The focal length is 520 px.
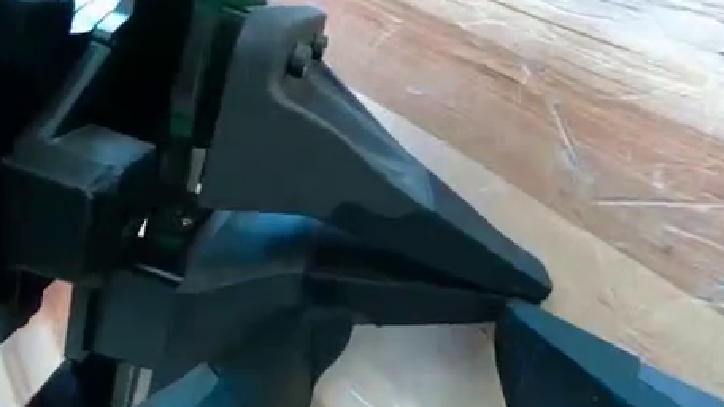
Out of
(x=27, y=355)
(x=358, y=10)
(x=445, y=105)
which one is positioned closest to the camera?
(x=445, y=105)

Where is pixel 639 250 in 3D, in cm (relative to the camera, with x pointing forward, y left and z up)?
(10.8, -5.8, -1.0)

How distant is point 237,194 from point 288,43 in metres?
0.029

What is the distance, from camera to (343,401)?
0.144 metres

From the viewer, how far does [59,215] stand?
0.089 meters

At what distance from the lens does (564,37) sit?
13.0cm

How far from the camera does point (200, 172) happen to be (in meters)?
0.108

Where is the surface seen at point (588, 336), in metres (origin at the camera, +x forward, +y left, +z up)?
(0.083, -0.037, -0.022)

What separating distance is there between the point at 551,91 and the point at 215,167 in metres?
0.084

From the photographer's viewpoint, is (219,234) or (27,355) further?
(27,355)

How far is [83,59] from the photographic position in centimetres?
9.7

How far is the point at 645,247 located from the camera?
0.108 m

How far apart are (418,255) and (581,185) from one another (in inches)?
1.69

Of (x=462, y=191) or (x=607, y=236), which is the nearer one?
(x=607, y=236)

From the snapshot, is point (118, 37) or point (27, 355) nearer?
point (118, 37)

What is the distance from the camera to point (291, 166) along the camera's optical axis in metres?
0.096

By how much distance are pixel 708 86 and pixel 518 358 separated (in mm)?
70

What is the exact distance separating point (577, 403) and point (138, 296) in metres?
0.086

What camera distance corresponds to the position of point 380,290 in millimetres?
112

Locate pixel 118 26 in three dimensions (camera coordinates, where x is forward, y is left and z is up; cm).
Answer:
(9.9, 4.6, 3.3)

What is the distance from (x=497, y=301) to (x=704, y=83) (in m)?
0.063

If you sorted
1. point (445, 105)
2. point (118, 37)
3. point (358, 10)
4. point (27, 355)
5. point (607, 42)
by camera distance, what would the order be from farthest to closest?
point (27, 355)
point (358, 10)
point (445, 105)
point (607, 42)
point (118, 37)

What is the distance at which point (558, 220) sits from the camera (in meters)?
0.120
